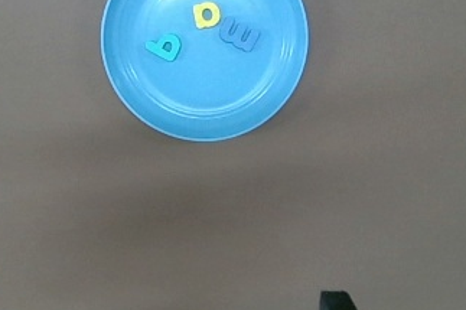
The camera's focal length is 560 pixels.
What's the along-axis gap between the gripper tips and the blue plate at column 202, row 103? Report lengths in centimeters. 39.9
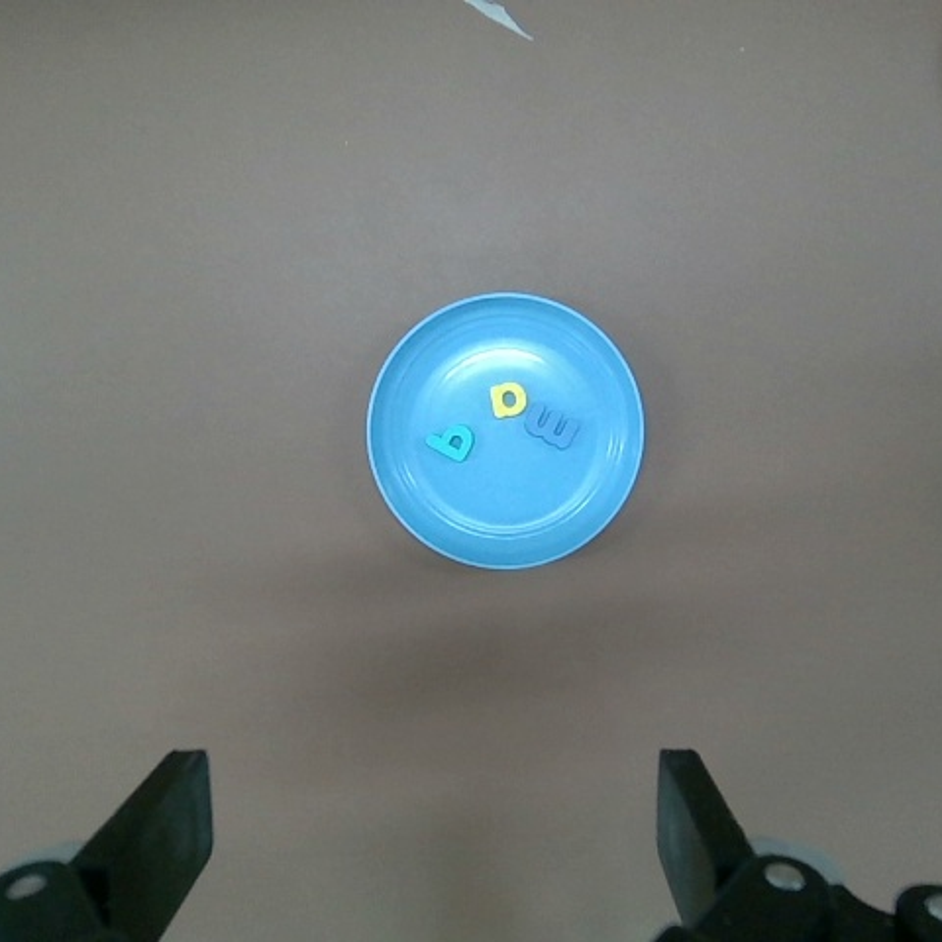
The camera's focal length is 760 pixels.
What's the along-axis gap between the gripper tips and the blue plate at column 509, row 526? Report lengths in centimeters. 40.4
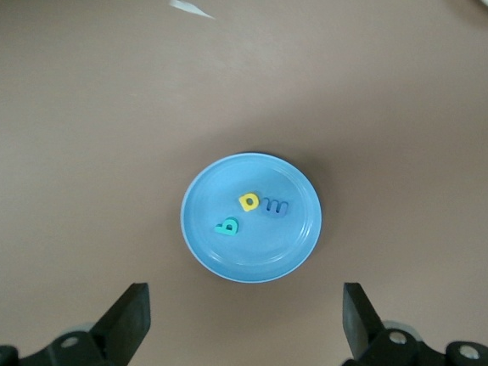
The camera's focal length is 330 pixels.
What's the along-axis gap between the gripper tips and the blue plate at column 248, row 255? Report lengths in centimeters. 32.3
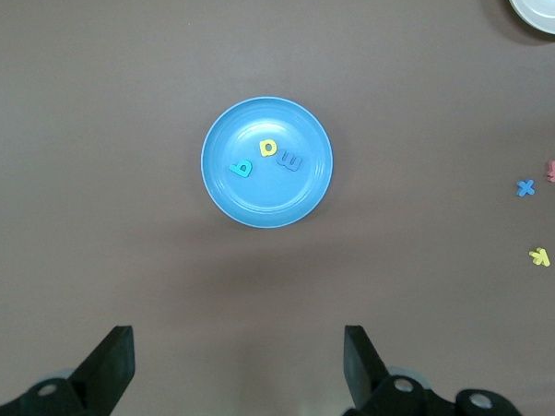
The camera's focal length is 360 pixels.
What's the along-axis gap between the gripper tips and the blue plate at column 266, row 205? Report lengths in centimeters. 40.3
